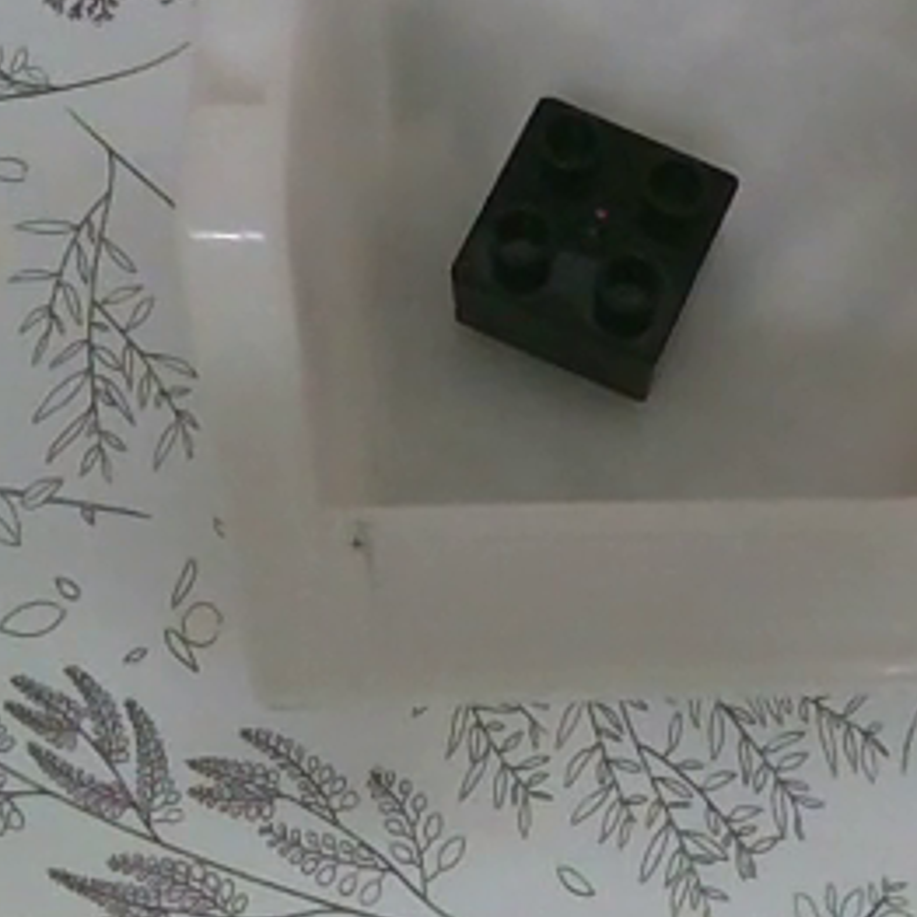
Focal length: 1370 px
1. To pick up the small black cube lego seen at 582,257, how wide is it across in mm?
31 millimeters
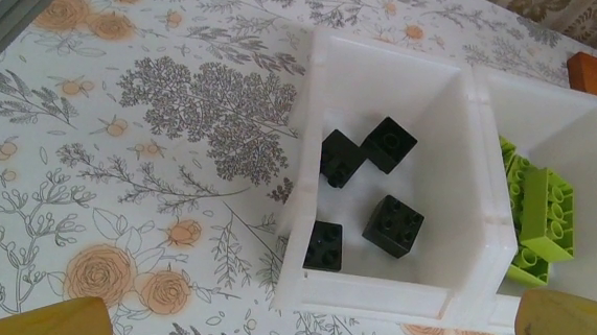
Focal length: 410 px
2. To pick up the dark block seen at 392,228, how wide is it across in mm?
35 millimeters
